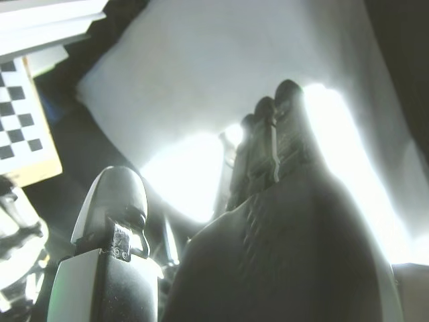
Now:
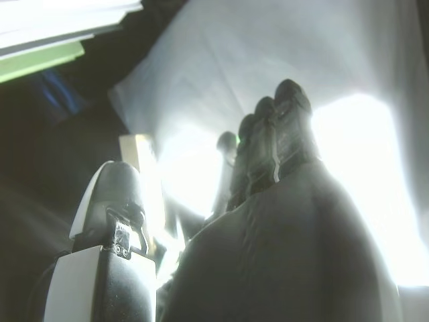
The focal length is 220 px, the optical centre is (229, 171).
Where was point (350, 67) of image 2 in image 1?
[302, 59]
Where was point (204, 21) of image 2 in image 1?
[168, 25]
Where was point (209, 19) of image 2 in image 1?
[172, 23]
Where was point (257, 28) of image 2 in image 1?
[216, 29]
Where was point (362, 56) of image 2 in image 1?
[311, 47]
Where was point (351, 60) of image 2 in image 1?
[301, 52]
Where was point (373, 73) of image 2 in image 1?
[322, 63]
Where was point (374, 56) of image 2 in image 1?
[321, 47]
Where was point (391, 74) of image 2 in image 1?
[339, 63]
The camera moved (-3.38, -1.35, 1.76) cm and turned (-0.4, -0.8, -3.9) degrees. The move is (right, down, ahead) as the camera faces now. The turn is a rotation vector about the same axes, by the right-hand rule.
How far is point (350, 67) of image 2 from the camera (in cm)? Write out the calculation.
In image 1: (302, 59)
Lens distortion: small
Without the rotation = (302, 59) rotated by (0.4, 0.8, 3.9) degrees = (313, 62)
Disparity in x = 313 − 350 = -37 px
Pixels from centre = 313 − 229 = 84 px
Depth = (focal length × move right − pixels from centre × move ahead) ÷ disparity = (220 × (-3.38) − 84 × 1.76) ÷ (-37) = (-743.6 − 147.84) ÷ (-37) = -891.44 ÷ (-37) = 24.1 cm
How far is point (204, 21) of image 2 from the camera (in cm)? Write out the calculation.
In image 1: (168, 25)
Lens distortion: small
Without the rotation = (168, 25) rotated by (0.4, 0.8, 3.9) degrees = (181, 20)
Disparity in x = 181 − 204 = -23 px
Pixels from centre = 181 − 229 = -48 px
Depth = (focal length × move right − pixels from centre × move ahead) ÷ disparity = (220 × (-3.38) − (-48) × 1.76) ÷ (-23) = (-743.6 − (-84.48)) ÷ (-23) = -659.12 ÷ (-23) = 28.7 cm
